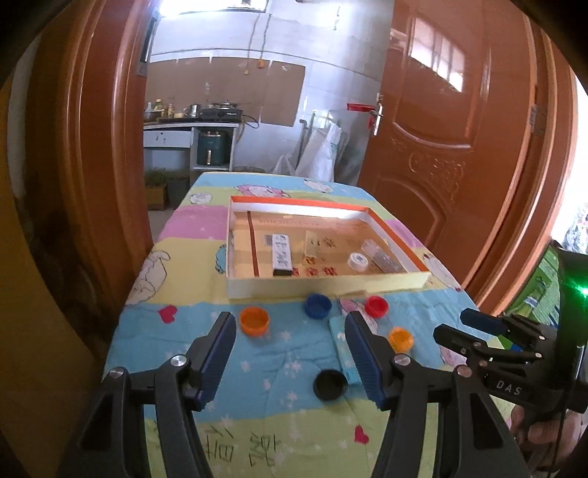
The physical width of the blue cap at (317, 306) comes out to 30 mm.
Comparing the blue cap at (317, 306) and the orange-rimmed shallow box at (341, 228), the smaller distance from the camera belongs to the blue cap.
